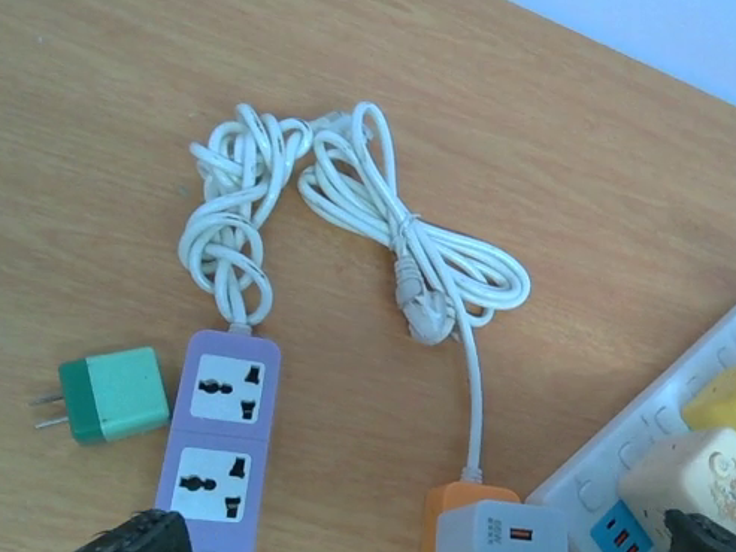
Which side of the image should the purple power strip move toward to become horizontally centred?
right
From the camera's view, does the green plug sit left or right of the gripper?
left
